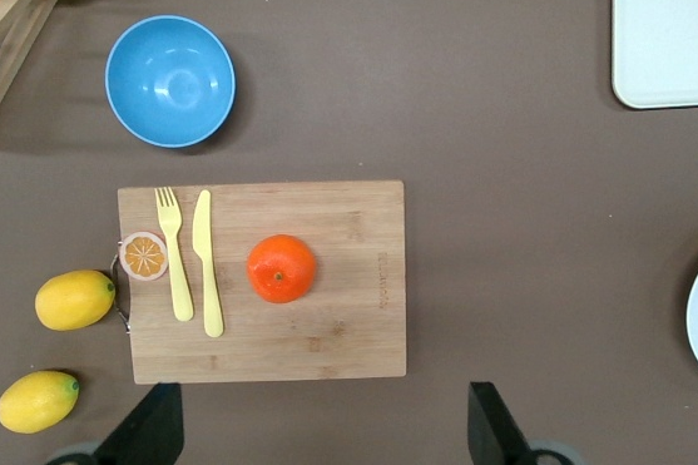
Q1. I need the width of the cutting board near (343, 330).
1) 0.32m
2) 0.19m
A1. 1) 0.32m

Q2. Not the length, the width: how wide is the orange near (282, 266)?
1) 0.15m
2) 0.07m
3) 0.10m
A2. 2) 0.07m

